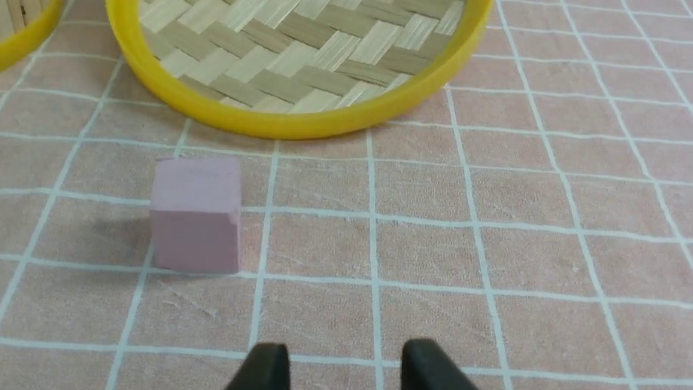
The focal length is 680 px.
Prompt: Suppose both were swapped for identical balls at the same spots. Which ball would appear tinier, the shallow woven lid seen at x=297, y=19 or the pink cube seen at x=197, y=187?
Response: the shallow woven lid

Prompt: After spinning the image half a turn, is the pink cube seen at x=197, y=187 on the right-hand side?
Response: yes

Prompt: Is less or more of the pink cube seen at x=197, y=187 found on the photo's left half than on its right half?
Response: more

